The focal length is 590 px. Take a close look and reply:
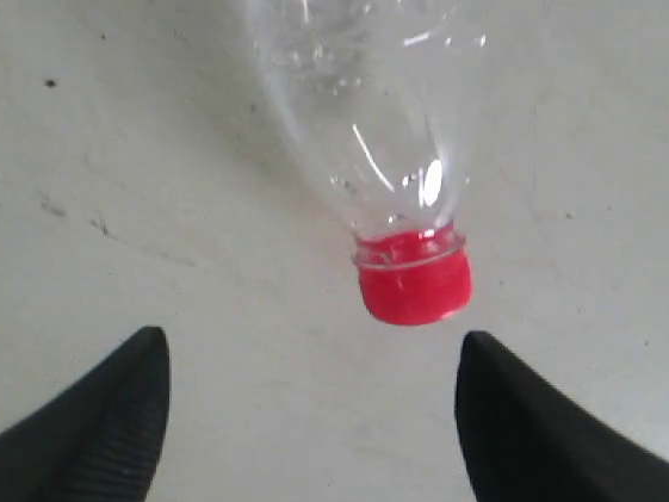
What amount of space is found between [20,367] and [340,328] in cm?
10.1

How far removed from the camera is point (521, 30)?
0.653ft

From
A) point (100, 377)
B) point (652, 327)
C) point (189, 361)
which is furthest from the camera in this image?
point (652, 327)

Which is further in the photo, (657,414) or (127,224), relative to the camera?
(657,414)

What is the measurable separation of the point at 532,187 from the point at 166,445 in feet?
0.507

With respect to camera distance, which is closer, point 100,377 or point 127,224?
point 100,377

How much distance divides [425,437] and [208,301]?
97mm

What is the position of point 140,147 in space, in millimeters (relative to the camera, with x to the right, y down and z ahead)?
(-59, -32, 177)

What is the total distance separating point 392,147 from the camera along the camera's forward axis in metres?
0.196

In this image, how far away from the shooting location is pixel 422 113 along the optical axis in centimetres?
19.6

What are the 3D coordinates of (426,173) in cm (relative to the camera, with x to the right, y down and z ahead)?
(3.2, -2.7, 20.1)

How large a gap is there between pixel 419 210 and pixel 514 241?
0.040m

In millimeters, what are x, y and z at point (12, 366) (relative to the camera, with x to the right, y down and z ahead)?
(-98, 35, 181)

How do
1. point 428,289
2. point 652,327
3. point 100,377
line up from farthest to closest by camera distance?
point 652,327 > point 428,289 > point 100,377

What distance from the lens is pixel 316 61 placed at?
0.605 ft

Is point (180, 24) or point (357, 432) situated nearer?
point (180, 24)

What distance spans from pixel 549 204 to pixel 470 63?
2.34 inches

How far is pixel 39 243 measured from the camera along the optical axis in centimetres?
17.5

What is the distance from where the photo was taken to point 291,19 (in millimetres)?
180

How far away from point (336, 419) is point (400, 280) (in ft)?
0.255

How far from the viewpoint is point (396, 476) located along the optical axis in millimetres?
225

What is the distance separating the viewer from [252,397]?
0.204 m

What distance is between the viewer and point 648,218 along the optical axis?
0.747ft
